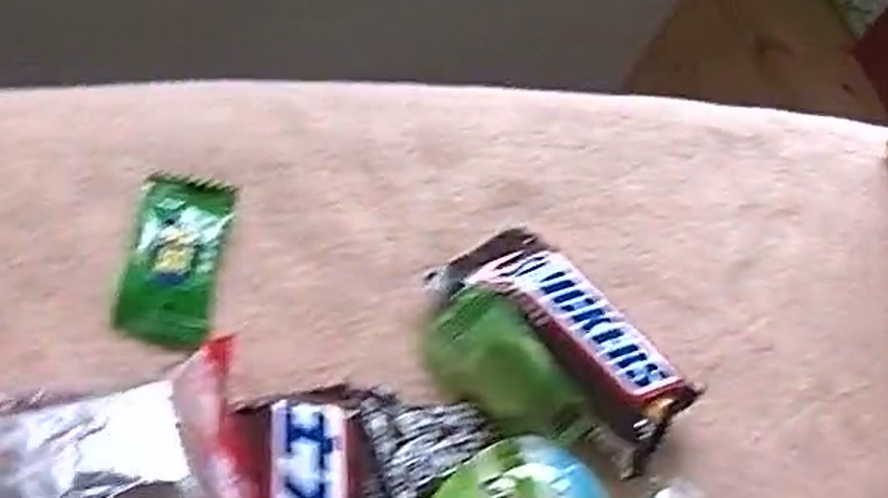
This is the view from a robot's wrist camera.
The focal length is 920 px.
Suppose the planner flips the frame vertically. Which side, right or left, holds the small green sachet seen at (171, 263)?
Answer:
left
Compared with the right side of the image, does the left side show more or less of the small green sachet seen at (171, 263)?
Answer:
more
